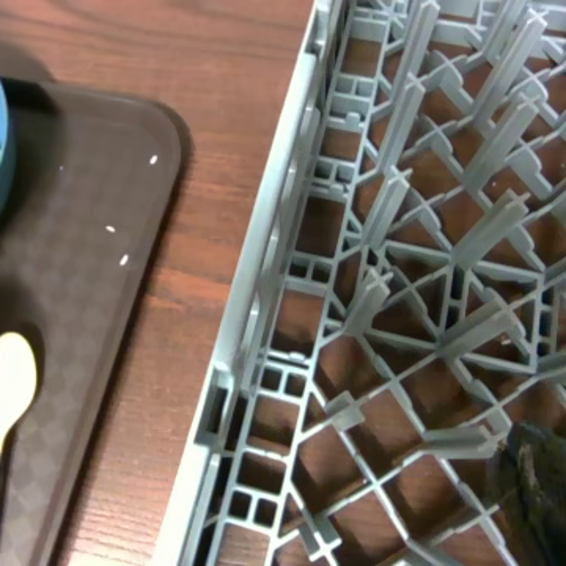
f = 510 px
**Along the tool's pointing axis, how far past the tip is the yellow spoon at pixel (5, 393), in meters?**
The yellow spoon at pixel (5, 393) is 0.166 m ahead.

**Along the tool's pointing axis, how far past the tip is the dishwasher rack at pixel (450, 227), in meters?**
The dishwasher rack at pixel (450, 227) is 0.226 m ahead.

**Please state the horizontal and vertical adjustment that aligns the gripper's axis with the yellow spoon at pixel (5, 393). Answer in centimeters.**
The in-plane displacement from the gripper axis to the yellow spoon at pixel (5, 393) amounts to 13.6 cm to the left and 11.0 cm down.

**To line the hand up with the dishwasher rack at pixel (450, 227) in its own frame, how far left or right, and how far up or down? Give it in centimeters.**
The alignment correction needed for the dishwasher rack at pixel (450, 227) in the gripper's frame is 12.7 cm to the right and 2.8 cm down.

